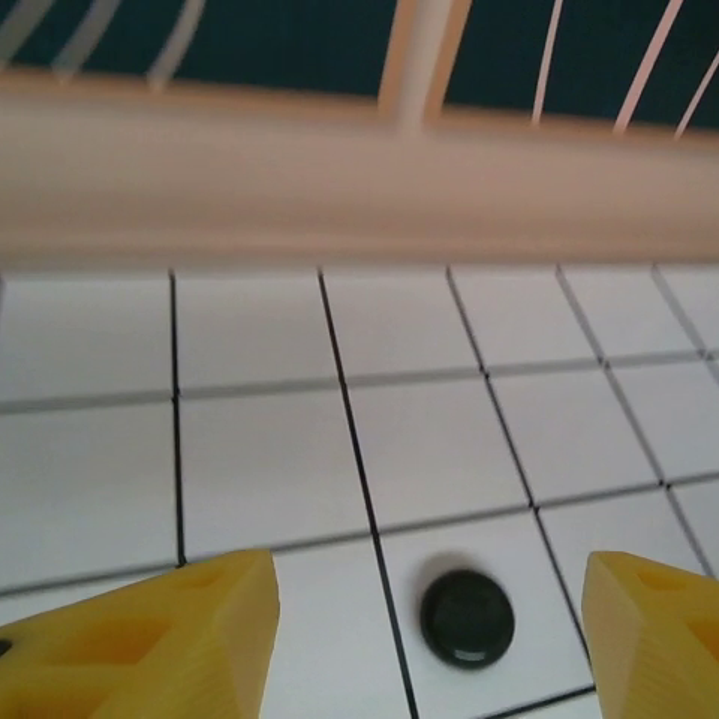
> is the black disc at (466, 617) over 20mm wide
yes
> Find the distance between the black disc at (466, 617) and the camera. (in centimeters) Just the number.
29.4
